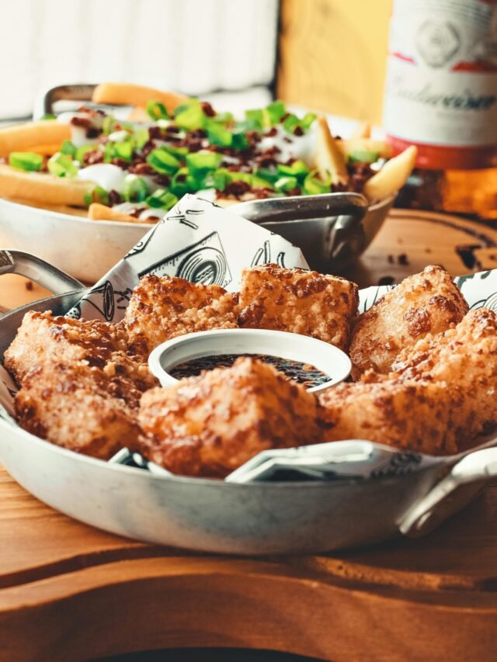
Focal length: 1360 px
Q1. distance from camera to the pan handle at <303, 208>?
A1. 531 mm

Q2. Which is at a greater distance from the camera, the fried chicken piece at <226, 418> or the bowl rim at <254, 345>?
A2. the bowl rim

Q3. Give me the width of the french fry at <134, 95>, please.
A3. 11 mm

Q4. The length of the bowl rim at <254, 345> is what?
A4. 62 mm

